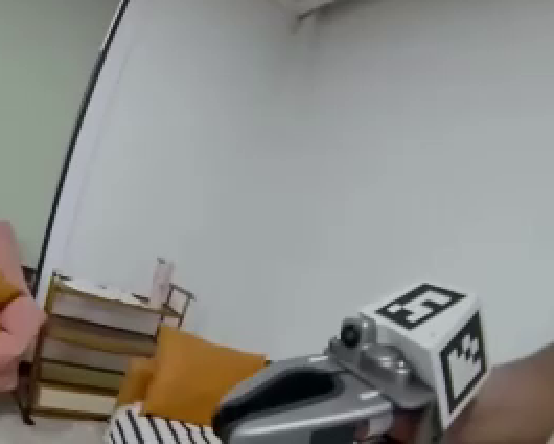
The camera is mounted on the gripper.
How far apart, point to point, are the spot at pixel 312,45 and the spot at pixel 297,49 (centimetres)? roughly 10 centimetres
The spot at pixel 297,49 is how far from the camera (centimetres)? roughly 224 centimetres
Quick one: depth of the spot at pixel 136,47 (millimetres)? roughly 1598 millimetres
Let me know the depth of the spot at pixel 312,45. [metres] roughly 2.24 metres
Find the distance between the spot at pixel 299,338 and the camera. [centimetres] roughly 141 centimetres
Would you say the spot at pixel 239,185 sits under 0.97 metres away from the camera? nope
